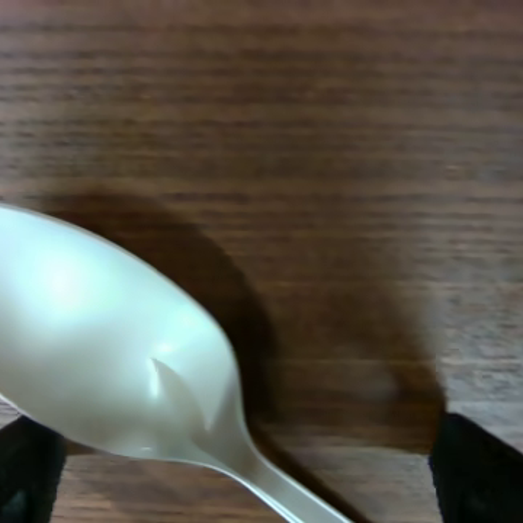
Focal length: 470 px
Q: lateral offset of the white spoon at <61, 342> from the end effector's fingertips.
About 1.3 in to the left, I think.
